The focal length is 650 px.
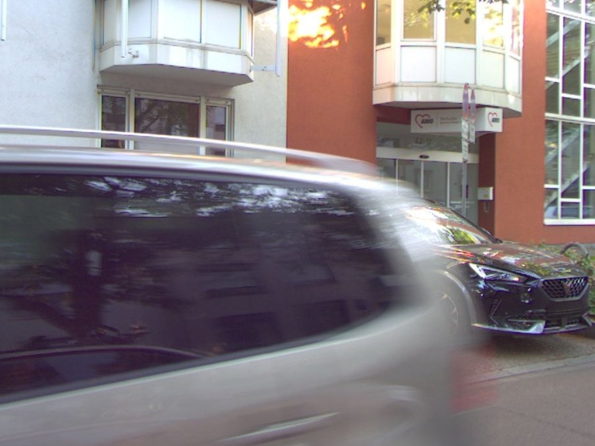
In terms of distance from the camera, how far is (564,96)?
22719 mm

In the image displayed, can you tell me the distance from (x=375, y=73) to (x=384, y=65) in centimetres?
29

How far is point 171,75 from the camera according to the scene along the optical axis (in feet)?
36.9

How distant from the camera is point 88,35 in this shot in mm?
10229

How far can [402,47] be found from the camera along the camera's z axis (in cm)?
1417

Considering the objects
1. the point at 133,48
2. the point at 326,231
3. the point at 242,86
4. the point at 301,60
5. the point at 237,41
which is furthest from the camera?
the point at 301,60

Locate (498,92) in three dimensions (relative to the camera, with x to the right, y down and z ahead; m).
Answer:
(4.41, -2.82, 15.15)

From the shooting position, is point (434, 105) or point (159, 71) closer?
point (159, 71)

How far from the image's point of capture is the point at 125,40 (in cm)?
975

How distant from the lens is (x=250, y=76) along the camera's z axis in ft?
40.4

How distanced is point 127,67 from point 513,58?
955cm

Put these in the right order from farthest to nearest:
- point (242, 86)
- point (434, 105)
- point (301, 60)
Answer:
point (434, 105) > point (301, 60) > point (242, 86)

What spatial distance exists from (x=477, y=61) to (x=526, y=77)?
416 cm

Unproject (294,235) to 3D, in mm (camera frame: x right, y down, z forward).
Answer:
(-16, 38, 2196)

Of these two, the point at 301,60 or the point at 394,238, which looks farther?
the point at 301,60

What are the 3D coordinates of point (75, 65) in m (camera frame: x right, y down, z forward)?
(-3.65, -2.48, 10.12)

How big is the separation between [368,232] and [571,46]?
2034cm

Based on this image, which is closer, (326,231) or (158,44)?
(326,231)

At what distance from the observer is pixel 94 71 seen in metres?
10.3

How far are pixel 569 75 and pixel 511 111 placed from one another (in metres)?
6.87

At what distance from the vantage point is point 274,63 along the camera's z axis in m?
12.6

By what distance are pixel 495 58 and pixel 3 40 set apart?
34.8ft

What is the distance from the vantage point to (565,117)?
19625mm
